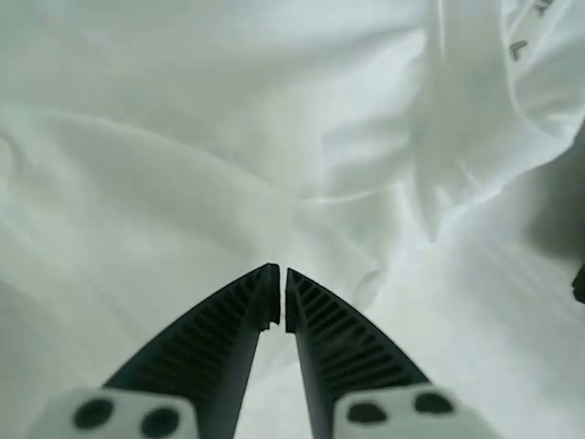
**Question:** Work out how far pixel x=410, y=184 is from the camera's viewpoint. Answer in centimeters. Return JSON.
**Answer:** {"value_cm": 15.1}

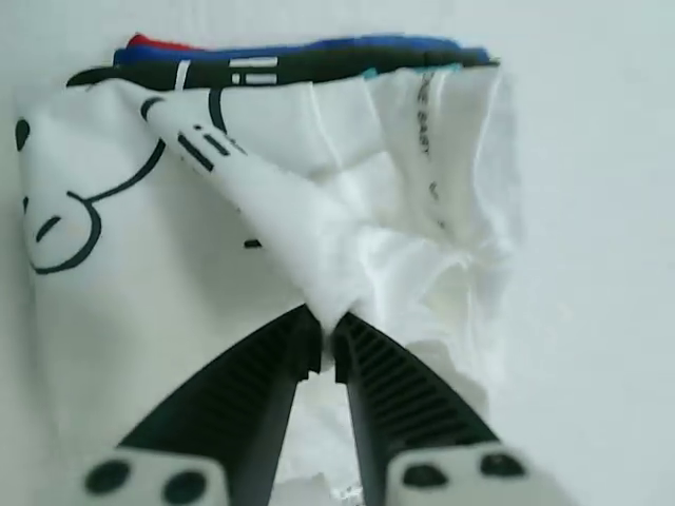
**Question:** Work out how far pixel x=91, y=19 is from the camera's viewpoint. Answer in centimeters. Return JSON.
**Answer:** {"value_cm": 21.8}

